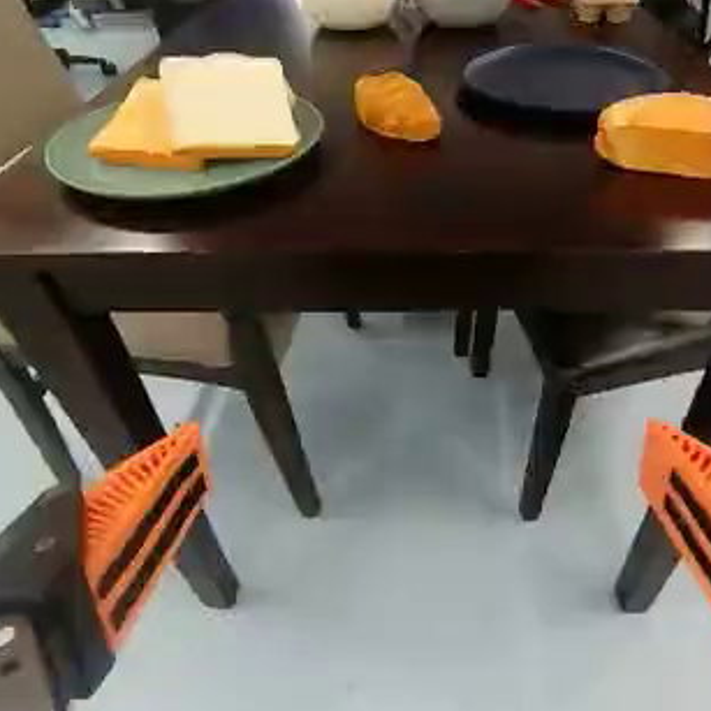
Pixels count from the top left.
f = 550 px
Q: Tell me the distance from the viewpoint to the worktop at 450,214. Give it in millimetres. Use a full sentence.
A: The worktop at 450,214 sits 459 millimetres from the camera.
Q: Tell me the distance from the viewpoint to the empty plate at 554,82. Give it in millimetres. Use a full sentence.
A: The empty plate at 554,82 sits 687 millimetres from the camera.
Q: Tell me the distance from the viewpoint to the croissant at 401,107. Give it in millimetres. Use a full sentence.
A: The croissant at 401,107 sits 555 millimetres from the camera.
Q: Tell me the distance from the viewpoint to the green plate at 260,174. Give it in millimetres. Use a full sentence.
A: The green plate at 260,174 sits 476 millimetres from the camera.
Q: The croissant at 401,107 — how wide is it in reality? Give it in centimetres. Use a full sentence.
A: The real width of the croissant at 401,107 is roughly 8.6 centimetres.
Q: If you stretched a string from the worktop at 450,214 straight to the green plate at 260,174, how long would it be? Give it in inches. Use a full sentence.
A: The distance separating the worktop at 450,214 and the green plate at 260,174 is roughly 6.6 inches.
